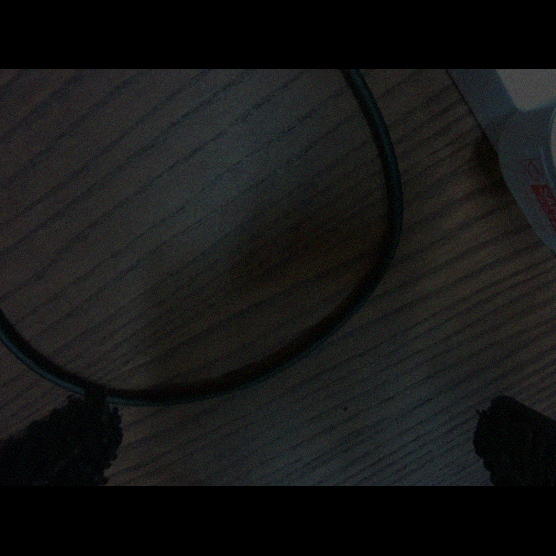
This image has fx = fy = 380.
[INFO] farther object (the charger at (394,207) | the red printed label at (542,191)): The charger.
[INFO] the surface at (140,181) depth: 13.5cm.
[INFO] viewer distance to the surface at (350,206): 13.4cm.
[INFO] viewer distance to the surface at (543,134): 8.4cm.
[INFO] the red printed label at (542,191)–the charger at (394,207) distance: 4.8cm.
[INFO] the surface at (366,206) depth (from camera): 13.4cm.
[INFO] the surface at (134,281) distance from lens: 14.2cm.
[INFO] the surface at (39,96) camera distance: 13.0cm.
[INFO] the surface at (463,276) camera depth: 13.8cm.
